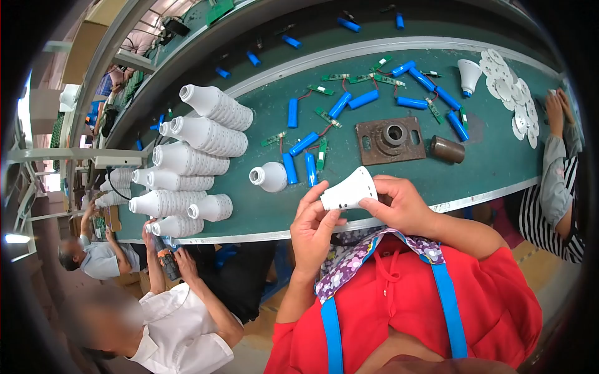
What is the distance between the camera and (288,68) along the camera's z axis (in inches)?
15.39

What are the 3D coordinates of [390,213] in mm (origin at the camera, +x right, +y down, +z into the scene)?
(115, 22, 221)

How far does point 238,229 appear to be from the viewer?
0.47 m

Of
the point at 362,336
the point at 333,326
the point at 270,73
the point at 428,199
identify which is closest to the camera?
the point at 362,336

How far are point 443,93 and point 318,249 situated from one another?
411mm

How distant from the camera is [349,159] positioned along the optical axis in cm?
37.0

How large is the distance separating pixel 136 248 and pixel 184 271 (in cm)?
92.8

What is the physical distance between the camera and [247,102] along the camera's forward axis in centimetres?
43.5

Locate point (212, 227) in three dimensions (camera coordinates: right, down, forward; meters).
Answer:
(-0.246, 0.091, 0.501)

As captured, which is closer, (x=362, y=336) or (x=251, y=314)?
(x=362, y=336)

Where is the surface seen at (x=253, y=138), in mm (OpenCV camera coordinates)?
(-110, -136, 438)

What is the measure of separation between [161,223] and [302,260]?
0.36 meters

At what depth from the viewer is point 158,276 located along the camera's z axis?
2.034ft

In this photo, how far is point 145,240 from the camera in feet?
1.77

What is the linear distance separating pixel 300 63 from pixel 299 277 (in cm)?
45.7

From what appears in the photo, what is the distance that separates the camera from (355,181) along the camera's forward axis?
256 mm

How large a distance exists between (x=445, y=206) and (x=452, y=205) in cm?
1.9

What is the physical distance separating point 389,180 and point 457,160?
196 millimetres

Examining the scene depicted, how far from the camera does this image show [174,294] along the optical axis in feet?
1.92

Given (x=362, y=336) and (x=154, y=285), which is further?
(x=154, y=285)

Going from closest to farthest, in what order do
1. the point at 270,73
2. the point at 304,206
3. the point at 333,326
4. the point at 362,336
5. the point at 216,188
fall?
the point at 362,336
the point at 333,326
the point at 304,206
the point at 270,73
the point at 216,188

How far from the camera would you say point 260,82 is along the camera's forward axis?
417mm

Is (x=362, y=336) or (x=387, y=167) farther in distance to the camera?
(x=387, y=167)
